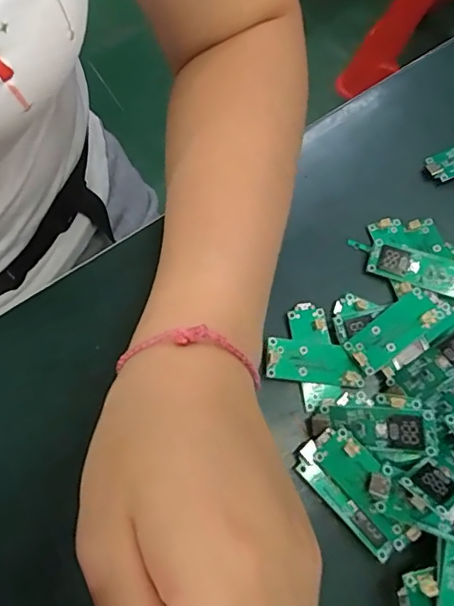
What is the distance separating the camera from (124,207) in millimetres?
428

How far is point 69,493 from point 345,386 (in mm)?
135

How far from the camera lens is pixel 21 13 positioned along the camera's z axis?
154 millimetres

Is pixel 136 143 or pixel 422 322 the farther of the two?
pixel 136 143

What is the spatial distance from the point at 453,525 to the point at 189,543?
0.142 metres

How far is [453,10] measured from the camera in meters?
1.367

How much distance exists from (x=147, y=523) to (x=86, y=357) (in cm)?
13.1

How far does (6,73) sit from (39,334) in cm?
13.2

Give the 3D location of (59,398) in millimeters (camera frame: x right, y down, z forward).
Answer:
(-80, 43, 247)

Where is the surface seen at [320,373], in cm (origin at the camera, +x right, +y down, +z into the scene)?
(4.4, 3.1, 25.9)

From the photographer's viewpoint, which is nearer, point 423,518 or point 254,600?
point 254,600

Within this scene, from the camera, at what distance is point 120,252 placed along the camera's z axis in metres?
0.250

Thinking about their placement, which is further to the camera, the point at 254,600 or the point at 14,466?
the point at 14,466

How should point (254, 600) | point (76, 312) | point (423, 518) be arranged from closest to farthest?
point (254, 600)
point (423, 518)
point (76, 312)

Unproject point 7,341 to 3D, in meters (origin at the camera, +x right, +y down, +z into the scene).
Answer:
(-0.109, 0.018, 0.250)

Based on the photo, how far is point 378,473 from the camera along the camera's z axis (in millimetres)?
236

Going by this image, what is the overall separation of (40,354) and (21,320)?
0.064 ft

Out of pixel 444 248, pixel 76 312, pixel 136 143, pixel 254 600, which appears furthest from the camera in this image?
pixel 136 143

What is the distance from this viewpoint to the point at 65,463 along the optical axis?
23.9 centimetres

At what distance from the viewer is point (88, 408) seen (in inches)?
9.65

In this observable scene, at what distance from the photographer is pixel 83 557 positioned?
0.143 m

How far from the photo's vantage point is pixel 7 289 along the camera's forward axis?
1.108 feet

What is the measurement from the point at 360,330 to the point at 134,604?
165 millimetres
